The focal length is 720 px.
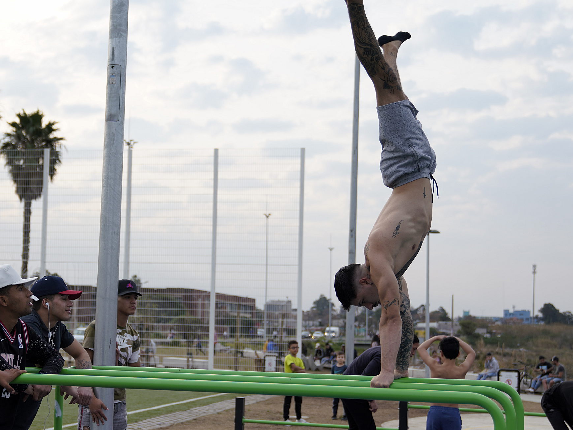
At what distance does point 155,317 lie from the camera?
1593 centimetres

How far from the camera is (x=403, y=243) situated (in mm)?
3827

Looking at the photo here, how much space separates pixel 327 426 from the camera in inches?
443

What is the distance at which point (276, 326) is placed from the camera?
1587 cm

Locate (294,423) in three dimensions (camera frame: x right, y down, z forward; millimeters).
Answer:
(117, 3181, 10846)

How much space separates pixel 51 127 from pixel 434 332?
37.1 m

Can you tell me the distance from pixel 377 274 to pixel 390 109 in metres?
0.90

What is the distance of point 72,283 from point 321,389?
13.7 m

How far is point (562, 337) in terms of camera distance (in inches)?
1853

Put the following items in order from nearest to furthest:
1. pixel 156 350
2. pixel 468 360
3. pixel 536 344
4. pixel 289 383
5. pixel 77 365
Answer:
1. pixel 289 383
2. pixel 77 365
3. pixel 468 360
4. pixel 156 350
5. pixel 536 344

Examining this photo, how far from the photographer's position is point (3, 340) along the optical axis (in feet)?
12.0

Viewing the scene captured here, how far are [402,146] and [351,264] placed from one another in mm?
697

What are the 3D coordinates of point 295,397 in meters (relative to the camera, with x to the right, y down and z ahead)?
(0.17, 3.65, 14.26)

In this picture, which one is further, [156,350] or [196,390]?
[156,350]

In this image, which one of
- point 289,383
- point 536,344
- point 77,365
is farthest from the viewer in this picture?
point 536,344

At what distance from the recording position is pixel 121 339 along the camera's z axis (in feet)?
20.4

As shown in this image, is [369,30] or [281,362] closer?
[369,30]

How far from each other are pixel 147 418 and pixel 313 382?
10.9 m

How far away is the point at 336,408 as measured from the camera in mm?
14787

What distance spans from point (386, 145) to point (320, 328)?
45.0 meters

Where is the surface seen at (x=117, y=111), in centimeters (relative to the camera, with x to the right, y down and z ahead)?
(-141, -86, 597)

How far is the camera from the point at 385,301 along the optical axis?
370cm

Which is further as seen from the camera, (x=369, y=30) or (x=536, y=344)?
(x=536, y=344)
